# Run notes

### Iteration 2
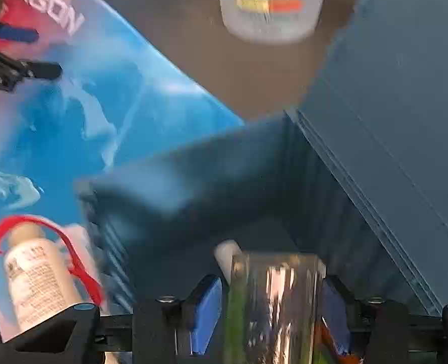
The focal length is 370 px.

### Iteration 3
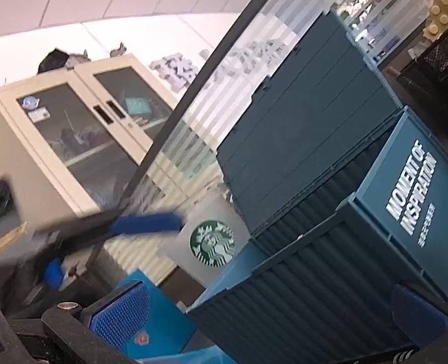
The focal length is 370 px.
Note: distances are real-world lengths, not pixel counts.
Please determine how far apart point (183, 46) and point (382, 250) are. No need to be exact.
roughly 3295 mm
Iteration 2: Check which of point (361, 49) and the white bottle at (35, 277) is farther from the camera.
the white bottle at (35, 277)
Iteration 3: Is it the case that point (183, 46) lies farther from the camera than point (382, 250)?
yep
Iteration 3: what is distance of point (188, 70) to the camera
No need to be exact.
roughly 2976 mm
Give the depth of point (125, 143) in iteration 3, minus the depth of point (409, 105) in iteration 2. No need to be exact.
1370 mm
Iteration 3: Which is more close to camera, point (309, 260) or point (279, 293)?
point (309, 260)
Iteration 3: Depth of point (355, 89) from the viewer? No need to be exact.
roughly 246 mm
